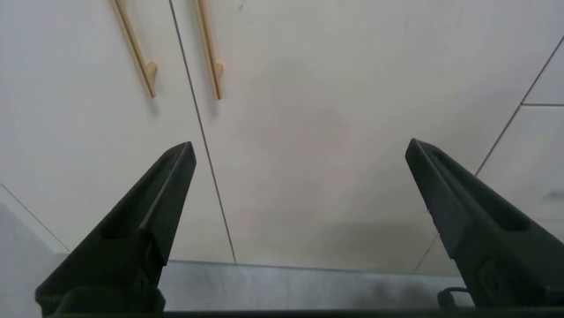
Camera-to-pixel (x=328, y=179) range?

~44.3 centimetres

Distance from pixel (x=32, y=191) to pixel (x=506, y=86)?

~75.3 centimetres

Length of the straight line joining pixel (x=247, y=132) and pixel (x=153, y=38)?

~15.5 centimetres

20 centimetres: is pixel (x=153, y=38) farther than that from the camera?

yes

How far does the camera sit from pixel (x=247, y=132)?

~38.9 centimetres

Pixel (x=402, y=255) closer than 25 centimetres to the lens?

no

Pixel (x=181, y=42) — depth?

~30.6 centimetres

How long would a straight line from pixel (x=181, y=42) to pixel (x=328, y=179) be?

~27.4 centimetres

